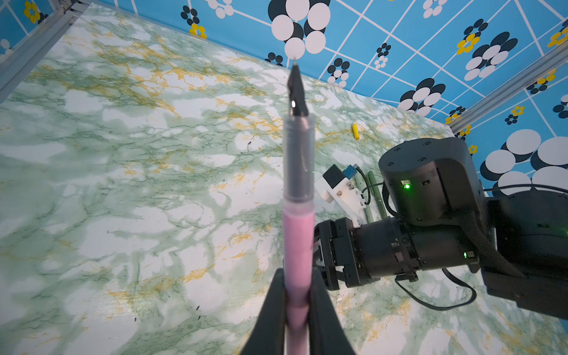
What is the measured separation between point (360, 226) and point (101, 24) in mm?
560

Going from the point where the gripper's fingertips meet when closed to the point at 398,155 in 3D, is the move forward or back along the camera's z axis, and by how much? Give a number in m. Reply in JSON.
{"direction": "forward", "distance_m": 0.102}

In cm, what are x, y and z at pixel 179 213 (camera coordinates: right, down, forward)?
(-16.3, 6.3, 27.6)

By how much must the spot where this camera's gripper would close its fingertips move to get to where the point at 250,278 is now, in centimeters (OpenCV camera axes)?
(-6.2, 9.5, 17.8)

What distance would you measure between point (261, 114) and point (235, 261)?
27.1 centimetres

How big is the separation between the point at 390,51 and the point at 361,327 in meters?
0.613

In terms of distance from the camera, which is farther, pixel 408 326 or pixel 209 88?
pixel 209 88

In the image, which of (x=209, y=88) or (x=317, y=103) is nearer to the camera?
(x=209, y=88)

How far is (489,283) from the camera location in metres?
0.162

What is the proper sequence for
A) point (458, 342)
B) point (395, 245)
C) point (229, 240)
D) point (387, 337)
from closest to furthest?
point (395, 245), point (229, 240), point (387, 337), point (458, 342)

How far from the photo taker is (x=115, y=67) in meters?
0.342

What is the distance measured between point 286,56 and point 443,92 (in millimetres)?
562

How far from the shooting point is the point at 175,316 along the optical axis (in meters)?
0.225

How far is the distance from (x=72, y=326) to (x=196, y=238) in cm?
12.3

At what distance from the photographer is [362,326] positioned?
0.300m

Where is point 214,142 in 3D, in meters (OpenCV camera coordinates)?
(-0.145, -0.037, 0.349)

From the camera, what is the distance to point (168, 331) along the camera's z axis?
0.218 m

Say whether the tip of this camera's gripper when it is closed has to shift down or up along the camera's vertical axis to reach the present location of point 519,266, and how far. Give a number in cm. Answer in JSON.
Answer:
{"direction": "down", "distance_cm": 2.1}

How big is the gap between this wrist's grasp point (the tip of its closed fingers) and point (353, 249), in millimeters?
138

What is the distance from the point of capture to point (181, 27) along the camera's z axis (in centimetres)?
47.4

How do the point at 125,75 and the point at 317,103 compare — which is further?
the point at 317,103

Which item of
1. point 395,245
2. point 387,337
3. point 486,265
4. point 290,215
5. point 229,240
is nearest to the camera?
point 290,215

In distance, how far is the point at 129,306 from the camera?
215 mm

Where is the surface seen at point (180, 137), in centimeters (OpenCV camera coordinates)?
(-19.2, -4.2, 32.9)

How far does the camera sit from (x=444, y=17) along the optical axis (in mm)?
502

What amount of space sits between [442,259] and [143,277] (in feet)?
1.050

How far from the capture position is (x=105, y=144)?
28.0 centimetres
